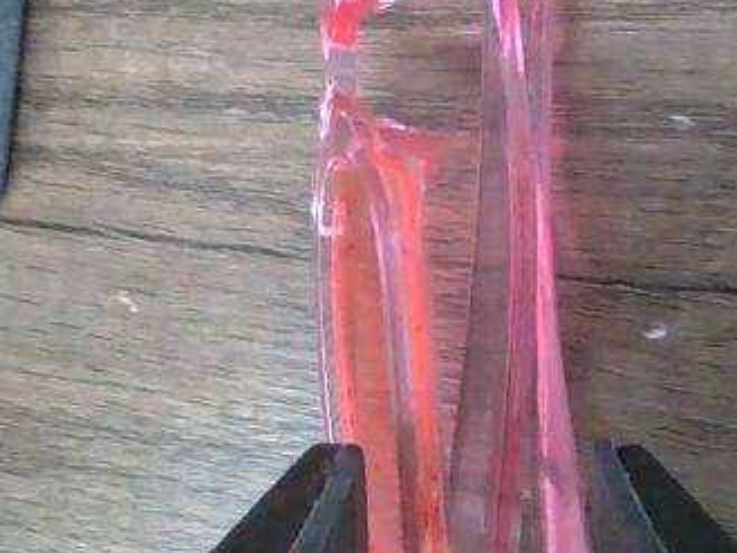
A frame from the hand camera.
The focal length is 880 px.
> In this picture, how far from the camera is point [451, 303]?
approximately 12.3cm
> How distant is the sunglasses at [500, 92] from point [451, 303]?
approximately 3.0cm
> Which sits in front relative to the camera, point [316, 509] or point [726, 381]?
point [316, 509]
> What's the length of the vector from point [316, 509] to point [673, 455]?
approximately 5.3cm
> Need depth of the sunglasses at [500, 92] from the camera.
approximately 11.9cm
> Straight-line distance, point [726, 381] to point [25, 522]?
approximately 11.6cm
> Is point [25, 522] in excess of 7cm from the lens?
yes
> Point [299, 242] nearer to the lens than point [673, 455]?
no
